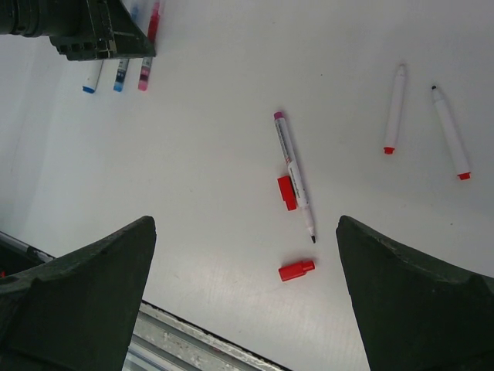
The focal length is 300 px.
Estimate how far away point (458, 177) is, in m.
0.26
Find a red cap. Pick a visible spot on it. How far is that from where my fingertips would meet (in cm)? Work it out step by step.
Where the fingertips would meet: pixel (245, 219), depth: about 14.9 cm
Red cap: pixel (283, 182), depth: about 30.1 cm
Ahead = object depth - fingertip depth = 30.1 - 14.9 = 15.2 cm
Right of the fingertips: about 3.6 cm
Down from the fingertips: about -2.0 cm
Distance = sqrt(ahead^2 + right^2 + down^2) = sqrt(15.2^2 + 3.6^2 + (-2.0)^2) = 15.7 cm
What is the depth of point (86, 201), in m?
0.40
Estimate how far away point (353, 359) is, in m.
0.27
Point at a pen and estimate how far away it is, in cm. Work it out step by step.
Location: (287, 147)
Edges: (277, 112), (314, 243)
Size in pixels = sqrt((314 - 277)^2 + (243 - 112)^2) = 136 px
True size: about 13.7 cm
Depth = focal length * true size / size in pixels = 300 * 13.7 / 136 = 30.2 cm
